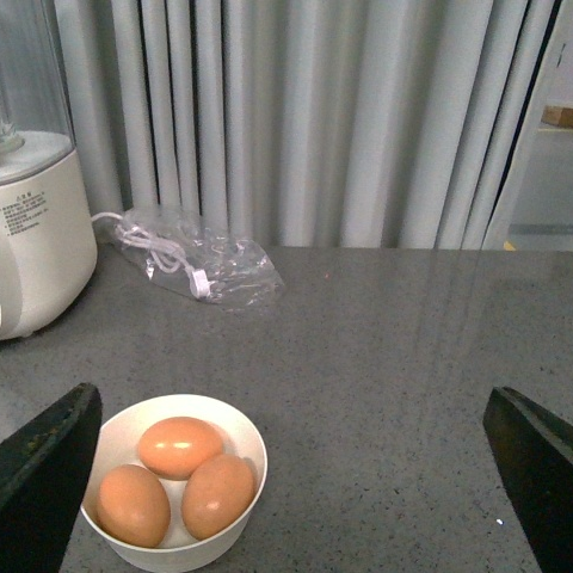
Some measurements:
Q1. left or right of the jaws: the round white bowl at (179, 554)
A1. Left

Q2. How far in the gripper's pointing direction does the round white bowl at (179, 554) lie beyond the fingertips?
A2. Roughly 7.5 centimetres

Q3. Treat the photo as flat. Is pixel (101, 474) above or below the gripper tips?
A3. Below

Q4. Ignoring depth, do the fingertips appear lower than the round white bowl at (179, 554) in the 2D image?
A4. No

